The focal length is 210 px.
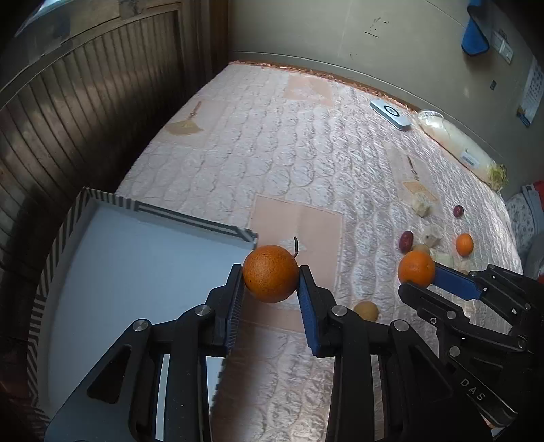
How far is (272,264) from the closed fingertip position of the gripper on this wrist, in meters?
0.029

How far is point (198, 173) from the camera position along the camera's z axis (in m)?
0.245

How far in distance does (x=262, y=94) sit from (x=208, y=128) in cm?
15.1

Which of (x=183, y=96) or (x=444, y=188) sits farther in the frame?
(x=183, y=96)

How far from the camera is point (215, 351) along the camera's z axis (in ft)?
0.217

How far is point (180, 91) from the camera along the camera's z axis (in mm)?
467

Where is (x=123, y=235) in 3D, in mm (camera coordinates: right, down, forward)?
(-163, 14, 193)

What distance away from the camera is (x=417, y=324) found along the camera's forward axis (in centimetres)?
17.1

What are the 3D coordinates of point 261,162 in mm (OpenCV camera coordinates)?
(-10, -75, 257)

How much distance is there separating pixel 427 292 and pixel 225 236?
171mm

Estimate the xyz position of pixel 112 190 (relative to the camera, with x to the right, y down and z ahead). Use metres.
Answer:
(-0.314, -0.065, 0.332)

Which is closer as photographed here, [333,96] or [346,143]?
[346,143]

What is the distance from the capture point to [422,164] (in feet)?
1.005

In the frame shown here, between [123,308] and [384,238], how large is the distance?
294 millimetres

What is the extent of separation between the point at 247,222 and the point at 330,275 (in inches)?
3.95

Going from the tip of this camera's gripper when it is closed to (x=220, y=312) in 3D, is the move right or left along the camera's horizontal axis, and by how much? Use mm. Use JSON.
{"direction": "left", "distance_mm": 19}

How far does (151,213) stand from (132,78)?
1.096 feet

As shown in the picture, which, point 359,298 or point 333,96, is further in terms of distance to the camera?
point 333,96

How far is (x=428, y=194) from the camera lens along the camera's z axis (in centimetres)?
27.0

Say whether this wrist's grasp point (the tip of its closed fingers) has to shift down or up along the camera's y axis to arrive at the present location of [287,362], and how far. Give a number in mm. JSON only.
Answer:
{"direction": "down", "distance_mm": 87}

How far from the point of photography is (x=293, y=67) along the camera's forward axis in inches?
18.05

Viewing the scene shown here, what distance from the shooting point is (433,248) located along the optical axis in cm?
22.1

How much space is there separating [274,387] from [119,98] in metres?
0.494

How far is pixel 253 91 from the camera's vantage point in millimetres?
359

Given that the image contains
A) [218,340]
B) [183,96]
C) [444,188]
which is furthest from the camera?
[183,96]

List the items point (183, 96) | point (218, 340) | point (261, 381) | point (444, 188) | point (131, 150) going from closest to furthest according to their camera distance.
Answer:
point (218, 340) < point (261, 381) < point (444, 188) < point (131, 150) < point (183, 96)

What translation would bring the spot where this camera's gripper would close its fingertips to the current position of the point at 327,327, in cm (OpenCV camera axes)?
(2.3, 0.7, -5.7)
